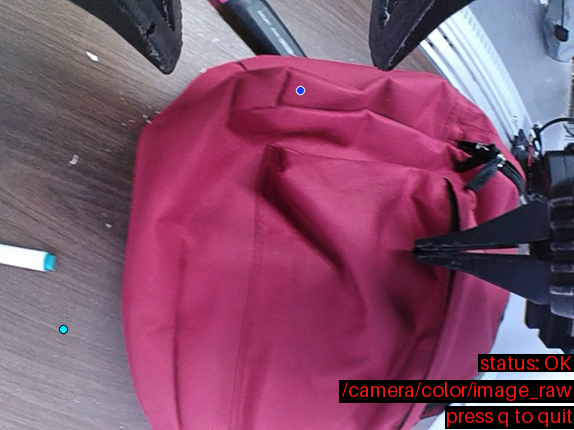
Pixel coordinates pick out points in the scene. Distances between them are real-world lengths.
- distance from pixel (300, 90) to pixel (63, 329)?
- ~22.8 cm
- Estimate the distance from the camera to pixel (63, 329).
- ~17.5 cm
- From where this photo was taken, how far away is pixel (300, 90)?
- ~13.5 cm
